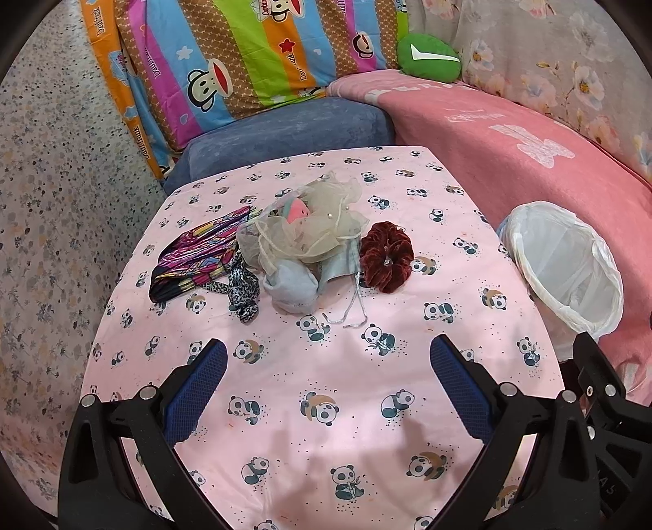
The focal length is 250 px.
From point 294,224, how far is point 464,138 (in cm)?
55.2

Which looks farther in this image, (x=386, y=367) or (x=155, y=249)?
(x=155, y=249)

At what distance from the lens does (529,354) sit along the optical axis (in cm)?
19.7

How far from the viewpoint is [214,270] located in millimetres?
326

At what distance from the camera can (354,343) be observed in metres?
0.25

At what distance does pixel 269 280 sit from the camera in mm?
256

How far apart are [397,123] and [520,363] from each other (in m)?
0.83

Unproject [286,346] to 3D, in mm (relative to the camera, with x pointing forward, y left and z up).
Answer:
(255, 43, -86)

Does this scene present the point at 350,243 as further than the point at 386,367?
Yes

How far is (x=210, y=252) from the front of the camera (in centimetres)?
33.2

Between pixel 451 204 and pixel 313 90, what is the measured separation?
987mm

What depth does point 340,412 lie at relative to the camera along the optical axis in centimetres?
20.3

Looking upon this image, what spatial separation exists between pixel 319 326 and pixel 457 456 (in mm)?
199

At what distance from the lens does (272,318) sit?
0.928 ft

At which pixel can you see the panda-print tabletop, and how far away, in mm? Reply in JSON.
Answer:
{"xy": [326, 408], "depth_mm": 207}

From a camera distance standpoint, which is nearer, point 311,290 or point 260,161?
point 311,290

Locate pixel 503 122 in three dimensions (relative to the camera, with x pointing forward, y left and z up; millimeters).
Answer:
(530, -535, 431)

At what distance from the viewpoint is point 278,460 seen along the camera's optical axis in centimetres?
17.6
